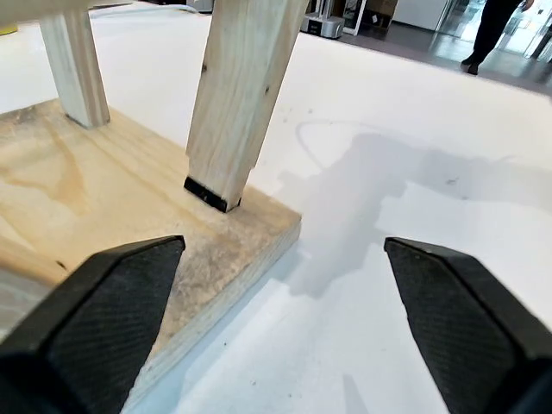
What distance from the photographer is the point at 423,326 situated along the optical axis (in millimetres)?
75

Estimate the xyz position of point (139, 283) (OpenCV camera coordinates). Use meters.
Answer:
(-0.039, 0.016, 0.072)

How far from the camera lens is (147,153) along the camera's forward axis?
0.19 m

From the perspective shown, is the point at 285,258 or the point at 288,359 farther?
the point at 285,258

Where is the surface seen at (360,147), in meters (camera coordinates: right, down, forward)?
(0.083, -0.082, 0.271)

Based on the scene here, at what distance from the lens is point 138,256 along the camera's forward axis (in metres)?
0.07

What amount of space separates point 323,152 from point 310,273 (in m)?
0.14

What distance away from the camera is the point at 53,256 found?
113mm

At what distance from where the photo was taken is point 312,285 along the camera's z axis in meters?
0.16

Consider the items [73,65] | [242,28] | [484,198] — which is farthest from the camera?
[484,198]

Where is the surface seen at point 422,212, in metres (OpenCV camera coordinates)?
(0.114, -0.011, 0.211)

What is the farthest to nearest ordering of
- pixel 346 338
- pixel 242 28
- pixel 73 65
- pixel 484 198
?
pixel 484 198 > pixel 73 65 > pixel 346 338 > pixel 242 28

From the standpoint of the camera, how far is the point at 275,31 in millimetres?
101

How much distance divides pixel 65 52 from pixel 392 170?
27.0 cm

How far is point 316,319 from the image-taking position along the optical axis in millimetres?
141

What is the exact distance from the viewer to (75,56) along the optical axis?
17.6 cm

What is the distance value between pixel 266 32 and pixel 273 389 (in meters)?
0.15

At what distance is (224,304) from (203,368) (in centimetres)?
2.9

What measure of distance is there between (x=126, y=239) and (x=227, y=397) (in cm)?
8.5

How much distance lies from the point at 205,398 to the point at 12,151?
184 millimetres

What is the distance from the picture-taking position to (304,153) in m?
0.25

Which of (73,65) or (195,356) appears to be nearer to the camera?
(195,356)

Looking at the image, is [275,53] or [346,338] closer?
[275,53]
